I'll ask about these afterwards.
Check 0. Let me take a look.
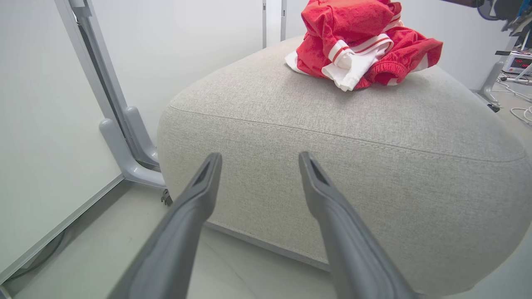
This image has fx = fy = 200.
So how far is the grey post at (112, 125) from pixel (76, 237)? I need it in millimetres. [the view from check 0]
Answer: 304 millimeters
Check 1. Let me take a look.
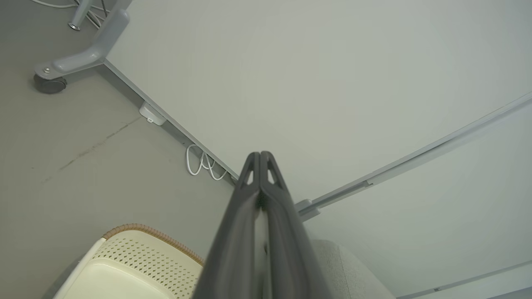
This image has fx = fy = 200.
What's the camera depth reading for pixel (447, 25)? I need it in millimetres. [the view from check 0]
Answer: 1035 millimeters
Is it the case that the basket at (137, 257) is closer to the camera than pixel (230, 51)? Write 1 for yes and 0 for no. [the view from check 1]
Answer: 1
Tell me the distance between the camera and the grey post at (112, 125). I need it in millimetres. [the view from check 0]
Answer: 526 millimeters
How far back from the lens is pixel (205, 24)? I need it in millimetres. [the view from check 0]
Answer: 809 millimeters
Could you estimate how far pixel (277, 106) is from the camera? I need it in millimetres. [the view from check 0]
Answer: 288 millimeters
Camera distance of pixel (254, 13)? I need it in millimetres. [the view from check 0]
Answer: 1200 millimeters
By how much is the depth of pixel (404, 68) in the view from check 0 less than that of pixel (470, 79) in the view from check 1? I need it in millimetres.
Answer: 353 millimeters
